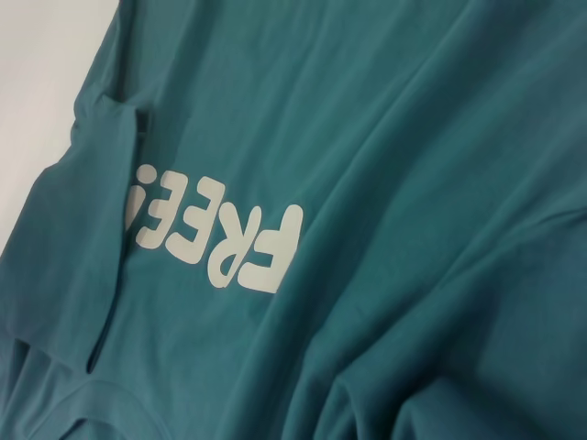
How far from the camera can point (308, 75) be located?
320mm

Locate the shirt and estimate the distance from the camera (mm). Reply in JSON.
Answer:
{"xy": [413, 137], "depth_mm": 258}

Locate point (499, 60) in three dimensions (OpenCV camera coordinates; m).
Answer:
(0.087, -0.070, 0.243)

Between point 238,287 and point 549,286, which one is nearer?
point 549,286

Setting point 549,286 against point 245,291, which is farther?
point 245,291

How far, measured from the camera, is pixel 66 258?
0.415m

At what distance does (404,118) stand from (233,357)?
149 mm

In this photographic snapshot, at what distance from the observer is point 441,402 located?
8.27 inches

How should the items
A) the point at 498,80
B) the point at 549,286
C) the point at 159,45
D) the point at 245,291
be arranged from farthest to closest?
the point at 159,45 → the point at 245,291 → the point at 498,80 → the point at 549,286

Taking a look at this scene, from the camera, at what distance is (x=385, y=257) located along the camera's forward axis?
0.249 meters

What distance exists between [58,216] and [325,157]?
246mm

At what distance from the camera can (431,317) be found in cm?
22.4

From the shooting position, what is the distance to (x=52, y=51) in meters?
0.579

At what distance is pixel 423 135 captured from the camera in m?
0.256

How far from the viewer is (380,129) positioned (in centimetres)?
27.2

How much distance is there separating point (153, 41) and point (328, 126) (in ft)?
0.700

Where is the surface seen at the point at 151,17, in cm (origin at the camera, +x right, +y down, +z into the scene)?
(-11.9, -16.5, 45.2)

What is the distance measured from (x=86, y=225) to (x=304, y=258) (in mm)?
215
